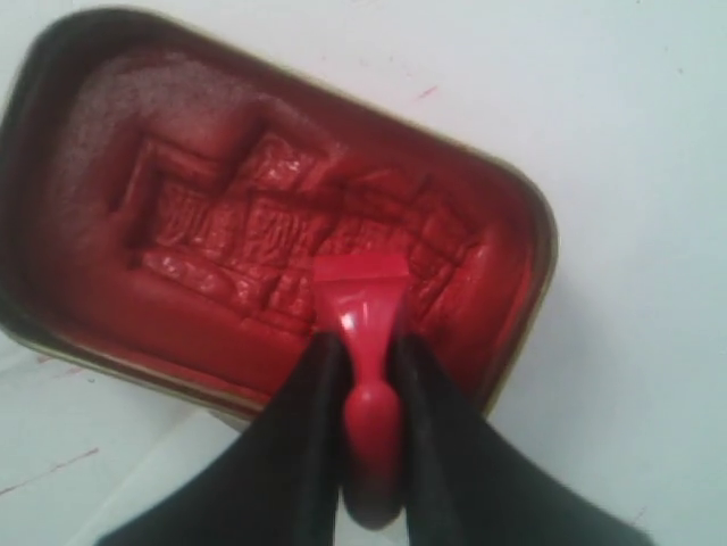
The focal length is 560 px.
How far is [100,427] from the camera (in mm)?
154

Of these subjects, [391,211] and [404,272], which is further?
[391,211]

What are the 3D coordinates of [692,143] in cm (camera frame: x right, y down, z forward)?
(9.2, -2.8, 15.8)

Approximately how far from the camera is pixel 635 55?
6.09 inches

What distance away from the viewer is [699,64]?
0.156m

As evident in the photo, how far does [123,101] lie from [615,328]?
0.146 m

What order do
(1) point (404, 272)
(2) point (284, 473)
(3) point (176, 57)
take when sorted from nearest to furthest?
(2) point (284, 473) → (1) point (404, 272) → (3) point (176, 57)

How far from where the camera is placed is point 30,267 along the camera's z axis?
0.455 feet

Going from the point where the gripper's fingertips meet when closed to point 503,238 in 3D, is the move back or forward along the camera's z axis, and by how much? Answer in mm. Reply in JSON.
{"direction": "forward", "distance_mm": 26}

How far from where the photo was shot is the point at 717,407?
16.8cm

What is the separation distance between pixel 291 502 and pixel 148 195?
9.5cm

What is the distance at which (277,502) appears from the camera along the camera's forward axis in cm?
6.5

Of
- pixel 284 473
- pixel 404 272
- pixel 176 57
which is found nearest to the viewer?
pixel 284 473

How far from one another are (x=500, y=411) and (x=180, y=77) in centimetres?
12.5

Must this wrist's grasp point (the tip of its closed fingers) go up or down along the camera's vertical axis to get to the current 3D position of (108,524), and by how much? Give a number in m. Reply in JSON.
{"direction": "down", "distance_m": 0.043}

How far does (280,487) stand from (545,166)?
0.117m

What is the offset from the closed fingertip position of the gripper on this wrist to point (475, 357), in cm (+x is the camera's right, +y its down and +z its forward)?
(2.9, -0.4, 2.9)

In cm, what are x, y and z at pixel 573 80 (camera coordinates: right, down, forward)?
(5.8, -4.5, 15.4)

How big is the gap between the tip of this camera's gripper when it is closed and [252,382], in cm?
3.7

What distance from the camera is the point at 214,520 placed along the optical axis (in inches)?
2.41

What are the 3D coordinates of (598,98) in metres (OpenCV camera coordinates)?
(0.065, -0.040, 0.155)

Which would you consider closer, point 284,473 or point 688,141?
point 284,473

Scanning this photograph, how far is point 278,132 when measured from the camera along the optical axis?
0.456 feet

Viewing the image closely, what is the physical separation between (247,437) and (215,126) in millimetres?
81

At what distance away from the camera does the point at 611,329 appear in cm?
16.3

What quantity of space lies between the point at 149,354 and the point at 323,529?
7.3 cm
